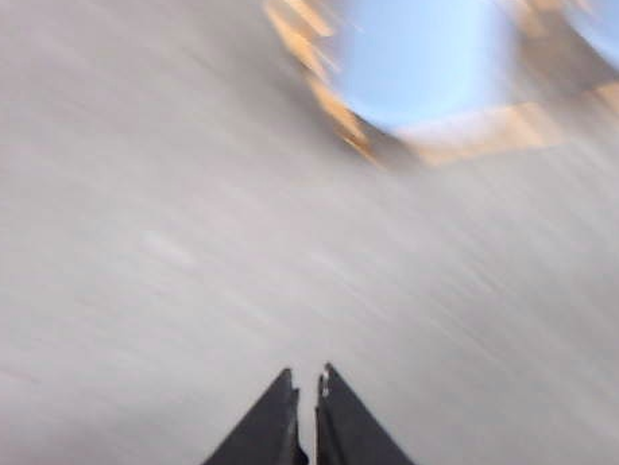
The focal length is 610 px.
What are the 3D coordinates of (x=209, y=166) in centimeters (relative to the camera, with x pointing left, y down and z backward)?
(5.5, -3.6, -33.8)

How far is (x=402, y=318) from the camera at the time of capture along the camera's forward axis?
0.950 feet

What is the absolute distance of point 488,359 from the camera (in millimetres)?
281

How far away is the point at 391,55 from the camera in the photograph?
11.12 inches

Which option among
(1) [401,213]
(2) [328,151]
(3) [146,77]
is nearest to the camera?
(1) [401,213]

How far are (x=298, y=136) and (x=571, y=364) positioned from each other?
18.9 cm

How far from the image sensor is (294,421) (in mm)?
102

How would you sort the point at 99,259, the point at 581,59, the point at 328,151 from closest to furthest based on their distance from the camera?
the point at 99,259, the point at 328,151, the point at 581,59

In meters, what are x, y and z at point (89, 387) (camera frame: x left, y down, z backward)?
(0.091, 0.064, -0.253)

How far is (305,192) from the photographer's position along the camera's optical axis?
33.3cm

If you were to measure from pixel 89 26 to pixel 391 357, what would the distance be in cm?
29.2

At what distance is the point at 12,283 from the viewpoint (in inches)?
10.99

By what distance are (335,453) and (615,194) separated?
32.2cm

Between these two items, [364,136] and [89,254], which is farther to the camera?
[364,136]

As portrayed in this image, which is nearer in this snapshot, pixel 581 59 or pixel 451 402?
pixel 451 402

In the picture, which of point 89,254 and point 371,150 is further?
point 371,150

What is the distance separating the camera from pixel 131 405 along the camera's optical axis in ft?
0.821

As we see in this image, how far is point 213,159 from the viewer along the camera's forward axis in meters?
0.341

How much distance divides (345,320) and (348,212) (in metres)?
0.067

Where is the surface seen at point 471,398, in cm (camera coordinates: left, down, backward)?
(-7.1, 7.3, -26.8)

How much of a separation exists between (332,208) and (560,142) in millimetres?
157

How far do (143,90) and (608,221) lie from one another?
279mm

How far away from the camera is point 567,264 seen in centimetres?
32.1
